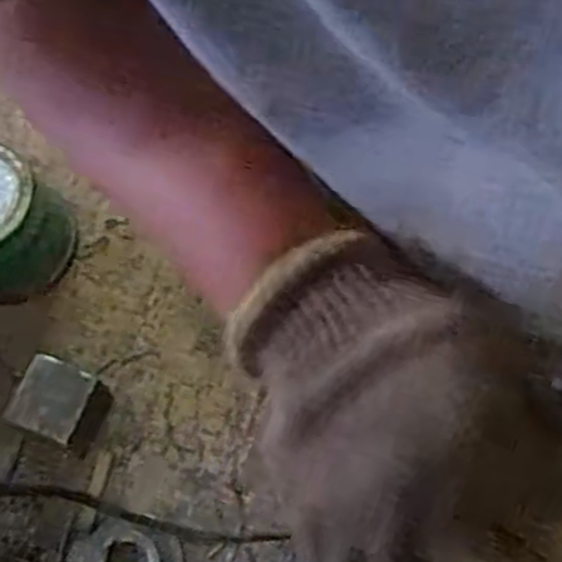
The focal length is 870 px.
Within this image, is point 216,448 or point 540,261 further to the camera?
point 216,448

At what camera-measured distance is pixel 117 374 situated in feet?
4.138

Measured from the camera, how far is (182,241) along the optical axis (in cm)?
132.0

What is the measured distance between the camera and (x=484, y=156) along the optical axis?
0.270 meters

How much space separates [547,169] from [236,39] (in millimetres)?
103

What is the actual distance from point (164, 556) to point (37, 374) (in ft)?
0.970

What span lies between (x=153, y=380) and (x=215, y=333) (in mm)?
114

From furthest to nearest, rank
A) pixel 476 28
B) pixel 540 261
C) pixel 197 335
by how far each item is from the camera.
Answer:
pixel 197 335
pixel 540 261
pixel 476 28

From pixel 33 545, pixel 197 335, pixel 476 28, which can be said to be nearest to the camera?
pixel 476 28

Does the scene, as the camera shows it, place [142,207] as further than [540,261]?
Yes

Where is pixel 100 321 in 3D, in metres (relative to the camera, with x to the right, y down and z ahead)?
(-0.265, 0.060, 1.284)

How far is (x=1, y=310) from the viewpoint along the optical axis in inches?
51.89

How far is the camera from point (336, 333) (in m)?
0.293

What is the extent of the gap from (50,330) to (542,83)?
1085mm

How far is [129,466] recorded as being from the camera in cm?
121.6

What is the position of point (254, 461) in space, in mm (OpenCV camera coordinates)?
(-37, 248, 1206)

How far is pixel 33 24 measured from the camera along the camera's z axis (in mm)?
311

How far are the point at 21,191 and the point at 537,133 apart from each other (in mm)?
1026

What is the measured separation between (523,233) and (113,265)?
3.546 feet

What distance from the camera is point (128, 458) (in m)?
1.222

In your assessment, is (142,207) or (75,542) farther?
(142,207)

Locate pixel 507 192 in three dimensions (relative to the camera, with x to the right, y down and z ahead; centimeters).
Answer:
(7.1, -2.8, 27.6)

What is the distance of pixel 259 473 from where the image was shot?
3.942 feet
